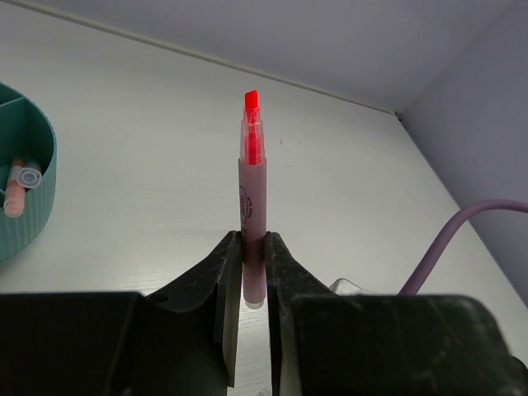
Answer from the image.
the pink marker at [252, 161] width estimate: 1.0 cm
